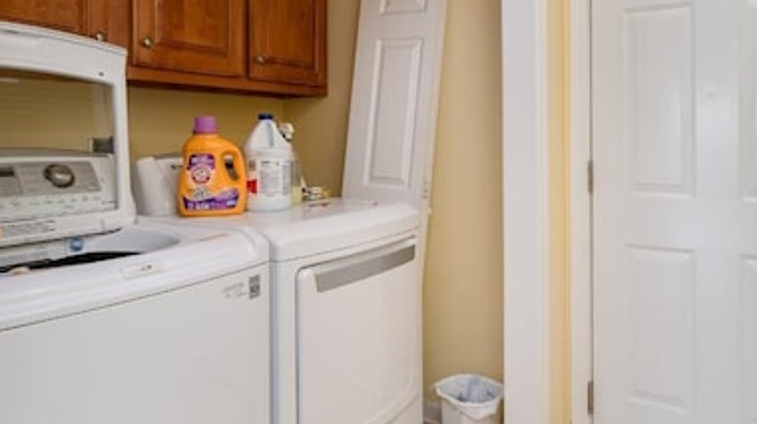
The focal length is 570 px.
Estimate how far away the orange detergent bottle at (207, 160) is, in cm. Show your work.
Endpoints: (211, 116), (211, 216)
Actual size ≈ 30.4 cm
Size in the image = 216 − 116 = 100 px
Depth = focal length × actual size / size in the image = 570 × 30.4 / 100 = 173.3 cm
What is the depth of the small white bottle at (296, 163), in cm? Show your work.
Endpoints: (287, 121), (300, 203)
Actual size ≈ 29.7 cm
Size in the image = √((300 − 287)² + (203 − 121)²) = 83 px
Depth = focal length × actual size / size in the image = 570 × 29.7 / 83 = 204.0 cm
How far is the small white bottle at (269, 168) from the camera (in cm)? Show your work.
Endpoints: (266, 112), (273, 211)
Actual size ≈ 31.6 cm
Size in the image = √((273 − 266)² + (211 − 112)²) = 99 px
Depth = focal length × actual size / size in the image = 570 × 31.6 / 99 = 181.9 cm
